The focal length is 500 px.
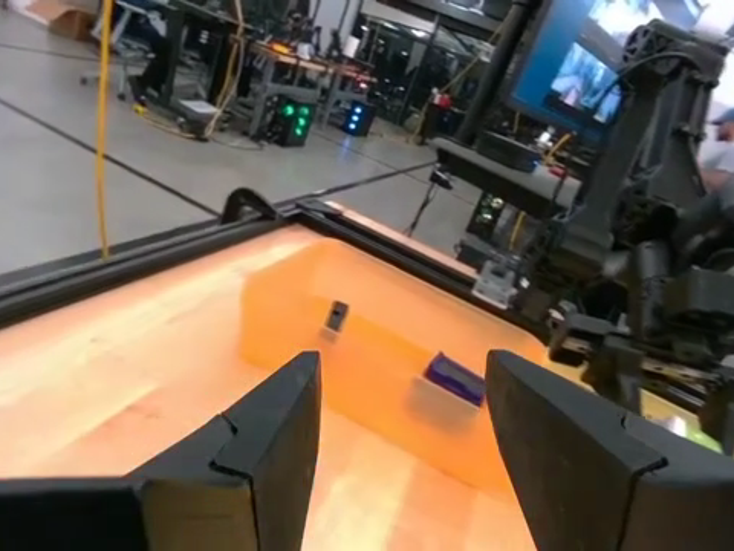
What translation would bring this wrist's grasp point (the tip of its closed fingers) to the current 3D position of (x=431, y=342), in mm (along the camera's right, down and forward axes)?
(63, 52, 431)

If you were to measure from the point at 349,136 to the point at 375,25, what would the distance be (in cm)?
127.0

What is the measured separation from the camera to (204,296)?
1.567ft

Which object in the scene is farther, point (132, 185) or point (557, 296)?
point (132, 185)

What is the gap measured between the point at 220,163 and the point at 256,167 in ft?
1.03

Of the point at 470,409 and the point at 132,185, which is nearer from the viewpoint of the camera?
the point at 470,409

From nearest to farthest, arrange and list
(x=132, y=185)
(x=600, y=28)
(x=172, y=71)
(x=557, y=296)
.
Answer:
(x=557, y=296), (x=600, y=28), (x=132, y=185), (x=172, y=71)

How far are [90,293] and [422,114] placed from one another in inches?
239.74

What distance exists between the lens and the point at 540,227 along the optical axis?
2.220ft

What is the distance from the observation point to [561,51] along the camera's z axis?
104.9 cm

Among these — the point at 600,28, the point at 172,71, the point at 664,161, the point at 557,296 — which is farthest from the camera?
the point at 172,71

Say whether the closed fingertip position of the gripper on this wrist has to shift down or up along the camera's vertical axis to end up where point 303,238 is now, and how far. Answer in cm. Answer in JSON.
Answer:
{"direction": "up", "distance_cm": 7.3}

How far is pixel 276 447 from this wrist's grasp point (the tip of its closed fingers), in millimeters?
46

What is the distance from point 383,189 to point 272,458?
494.6cm

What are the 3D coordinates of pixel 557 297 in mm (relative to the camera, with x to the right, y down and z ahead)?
(257, 30, 673)

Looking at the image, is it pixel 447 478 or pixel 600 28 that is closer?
pixel 447 478

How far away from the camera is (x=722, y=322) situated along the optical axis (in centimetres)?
37.1

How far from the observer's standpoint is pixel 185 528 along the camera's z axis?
4.2cm

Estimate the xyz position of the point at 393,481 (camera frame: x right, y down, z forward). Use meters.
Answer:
(0.019, 0.147, 0.353)

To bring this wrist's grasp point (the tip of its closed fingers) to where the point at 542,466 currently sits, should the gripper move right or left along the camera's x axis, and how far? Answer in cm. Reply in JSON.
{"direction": "right", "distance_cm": 2.1}

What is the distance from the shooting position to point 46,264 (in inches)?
74.55

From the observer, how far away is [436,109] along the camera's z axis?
20.044 ft

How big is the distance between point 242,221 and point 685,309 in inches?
19.59

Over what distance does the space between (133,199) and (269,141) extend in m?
2.56

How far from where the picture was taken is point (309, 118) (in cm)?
522.3

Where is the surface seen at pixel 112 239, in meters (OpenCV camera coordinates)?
(-1.172, -0.165, 2.244)

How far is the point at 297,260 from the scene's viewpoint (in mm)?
497
